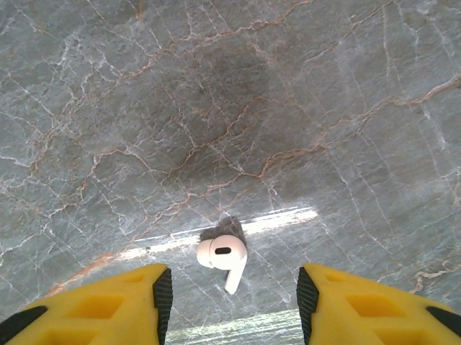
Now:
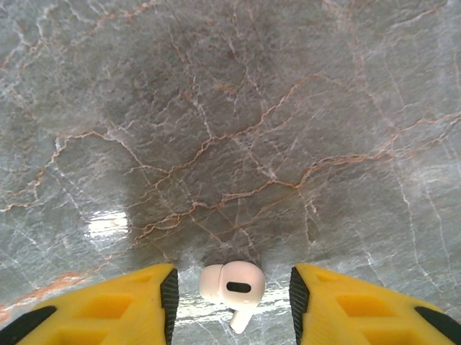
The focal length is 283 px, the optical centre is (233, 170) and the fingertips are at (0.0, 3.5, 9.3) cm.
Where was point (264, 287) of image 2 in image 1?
[247, 257]
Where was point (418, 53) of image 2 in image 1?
[327, 76]
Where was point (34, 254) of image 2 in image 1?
[81, 240]
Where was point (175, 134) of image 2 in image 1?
[170, 146]
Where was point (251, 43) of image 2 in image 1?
[213, 82]
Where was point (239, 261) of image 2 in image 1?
[225, 237]
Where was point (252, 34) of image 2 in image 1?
[213, 77]
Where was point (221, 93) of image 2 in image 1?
[198, 116]
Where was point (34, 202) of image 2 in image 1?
[81, 201]
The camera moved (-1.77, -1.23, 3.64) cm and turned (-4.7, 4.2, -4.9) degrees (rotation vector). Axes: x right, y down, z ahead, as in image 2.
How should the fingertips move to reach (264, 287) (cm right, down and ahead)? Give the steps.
Match in image 1: (247, 257)
Lens distortion: small
With the camera's turn undone = (247, 257) rotated by (4.7, -4.2, 4.9) degrees = (220, 232)
Shift in y = 232 − 287 = -55 px
Pixels from centre = 232 − 170 = 62 px
Depth = (focal length × move down − pixels from centre × move ahead) / shift = (283 × (-1.23) − 62 × 3.64) / (-55) = (-348.09 − 225.68) / (-55) = -573.77 / (-55) = 10.4 cm
Right of the camera = (x − centre x) × depth / focal length = (264 − 233) × 10.4 / 283 = 1.1 cm
Down from the camera = (y − centre y) × depth / focal length = (287 − 170) × 10.4 / 283 = 4.3 cm
Offset = (right, down, depth) − fingertips = (1.1, 4.3, 10.4) − (0.0, 3.5, 9.3) = (1.1, 0.8, 1.1) cm
Between the fingers? maybe
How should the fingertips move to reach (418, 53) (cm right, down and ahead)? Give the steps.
Match in image 1: (327, 76)
Lens distortion: small
With the camera's turn undone = (327, 76) rotated by (4.7, -4.2, 4.9) degrees = (316, 60)
Shift in x = 316 − 418 = -102 px
Pixels from centre = 316 − 233 = 83 px
Depth = (focal length × move right − pixels from centre × move ahead) / shift = (283 × (-1.77) − 83 × 3.64) / (-102) = (-500.91 − 302.12) / (-102) = -803.03 / (-102) = 7.9 cm
Right of the camera = (x − centre x) × depth / focal length = (418 − 233) × 7.9 / 283 = 5.2 cm
Down from the camera = (y − centre y) × depth / focal length = (53 − 170) × 7.9 / 283 = -3.3 cm
Offset = (right, down, depth) − fingertips = (5.2, -3.3, 7.9) − (0.0, 3.5, 9.3) = (5.2, -6.8, -1.4) cm
Between the fingers? no
